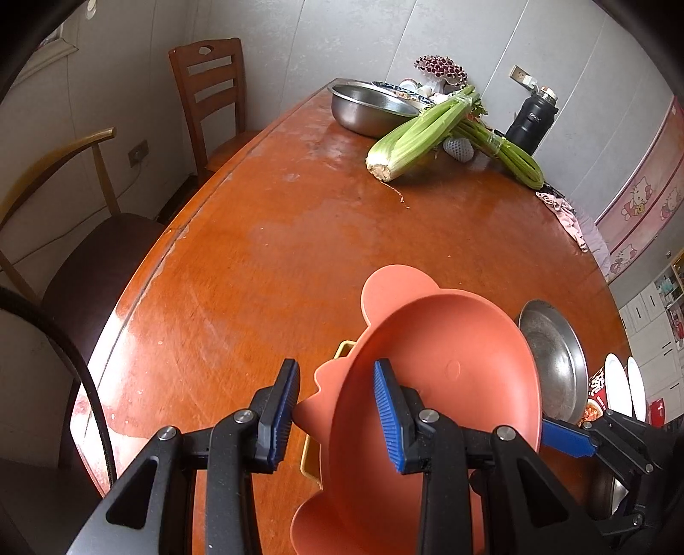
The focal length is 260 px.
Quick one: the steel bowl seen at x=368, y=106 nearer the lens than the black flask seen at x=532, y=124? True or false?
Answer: True
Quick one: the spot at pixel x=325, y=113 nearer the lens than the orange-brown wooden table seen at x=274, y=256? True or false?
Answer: False
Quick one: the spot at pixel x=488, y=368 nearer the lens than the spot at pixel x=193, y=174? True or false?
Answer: True
